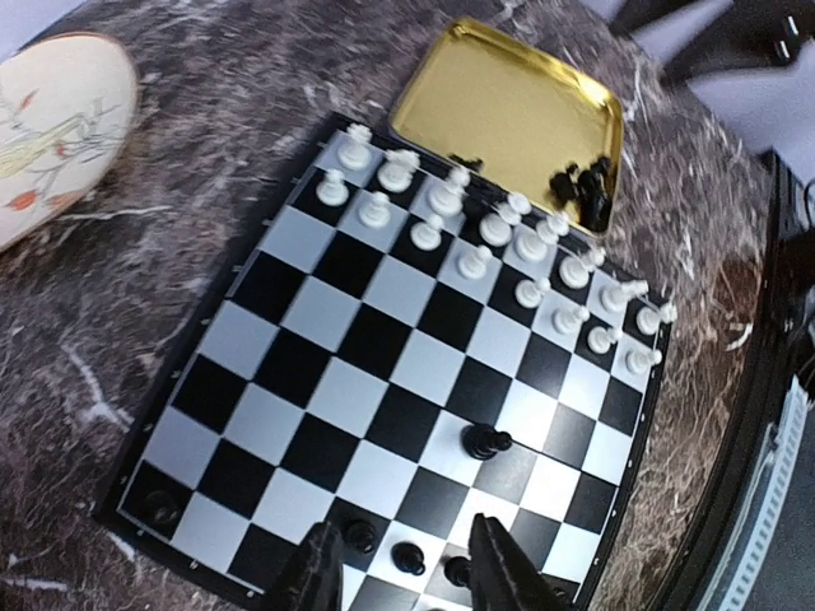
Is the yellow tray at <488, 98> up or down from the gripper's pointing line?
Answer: up
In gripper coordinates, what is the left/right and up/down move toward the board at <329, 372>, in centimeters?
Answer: left: 3.7 cm, down: 3.2 cm
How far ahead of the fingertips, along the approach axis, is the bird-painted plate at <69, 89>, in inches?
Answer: 8.7 in
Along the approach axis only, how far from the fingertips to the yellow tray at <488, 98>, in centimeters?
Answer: 29.6 cm
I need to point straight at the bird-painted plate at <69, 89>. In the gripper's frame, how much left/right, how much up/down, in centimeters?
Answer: left: 25.3 cm, up: 14.1 cm
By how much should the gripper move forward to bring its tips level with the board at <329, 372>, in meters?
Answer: 0.123 m
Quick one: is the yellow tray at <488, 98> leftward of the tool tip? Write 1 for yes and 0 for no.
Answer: 0
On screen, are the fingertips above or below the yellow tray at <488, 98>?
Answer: below
